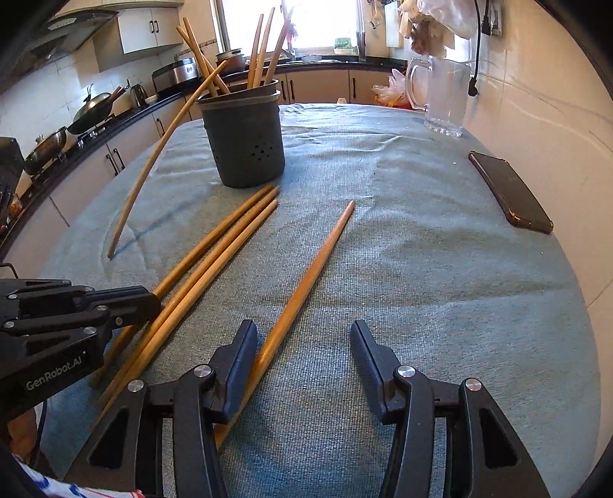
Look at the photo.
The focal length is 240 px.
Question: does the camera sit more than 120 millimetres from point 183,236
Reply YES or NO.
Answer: YES

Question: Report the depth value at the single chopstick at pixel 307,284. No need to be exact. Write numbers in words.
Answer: One hundred forty-three millimetres

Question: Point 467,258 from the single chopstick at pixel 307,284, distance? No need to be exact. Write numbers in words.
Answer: One hundred twenty-four millimetres

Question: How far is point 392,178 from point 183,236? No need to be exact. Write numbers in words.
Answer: Two hundred eleven millimetres

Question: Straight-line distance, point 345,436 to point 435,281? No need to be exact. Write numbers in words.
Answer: One hundred eleven millimetres

